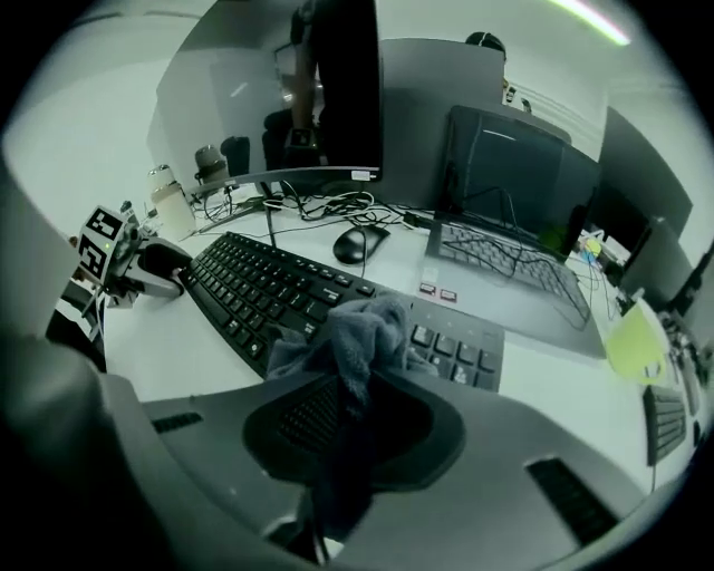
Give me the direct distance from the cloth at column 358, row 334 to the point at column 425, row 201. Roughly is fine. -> ~0.35 m
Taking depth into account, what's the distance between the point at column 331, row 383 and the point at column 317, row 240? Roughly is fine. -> ~0.24 m
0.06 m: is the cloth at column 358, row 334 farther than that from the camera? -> yep
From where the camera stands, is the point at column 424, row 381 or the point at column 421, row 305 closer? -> the point at column 424, row 381
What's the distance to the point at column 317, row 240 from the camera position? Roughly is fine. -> ~0.28 m
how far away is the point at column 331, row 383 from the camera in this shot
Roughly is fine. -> ~0.09 m
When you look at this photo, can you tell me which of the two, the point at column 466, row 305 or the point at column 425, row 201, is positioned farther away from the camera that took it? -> the point at column 425, row 201
